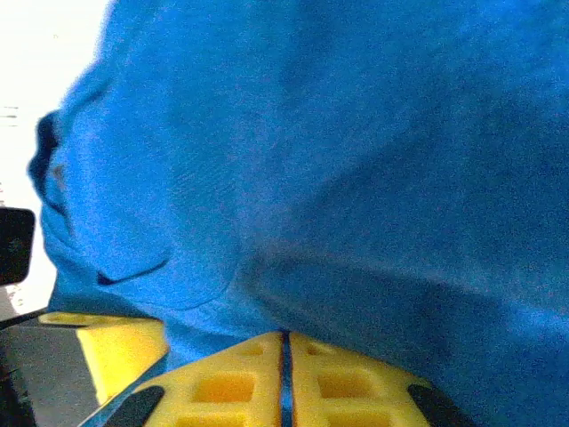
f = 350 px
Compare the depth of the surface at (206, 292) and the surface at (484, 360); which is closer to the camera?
The surface at (484, 360).
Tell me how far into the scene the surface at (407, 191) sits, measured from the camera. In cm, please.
7.6cm.
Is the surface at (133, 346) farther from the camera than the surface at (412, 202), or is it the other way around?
The surface at (133, 346).
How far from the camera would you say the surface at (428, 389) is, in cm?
6.3cm.
